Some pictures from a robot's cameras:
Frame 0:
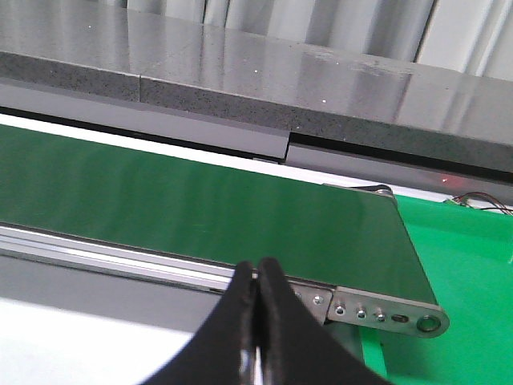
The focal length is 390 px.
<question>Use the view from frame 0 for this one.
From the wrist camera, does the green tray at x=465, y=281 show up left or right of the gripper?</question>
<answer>right</answer>
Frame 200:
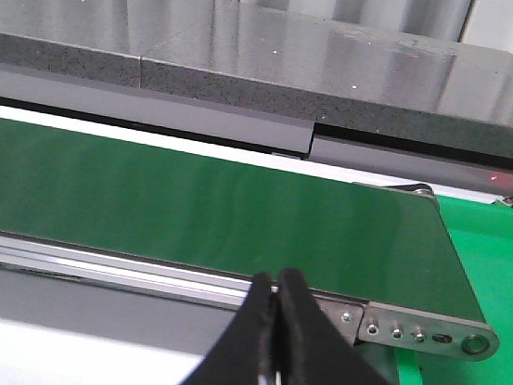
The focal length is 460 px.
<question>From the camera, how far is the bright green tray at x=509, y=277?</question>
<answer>about 44.5 cm</answer>
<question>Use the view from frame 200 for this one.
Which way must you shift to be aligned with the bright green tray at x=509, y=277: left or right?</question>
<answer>right</answer>
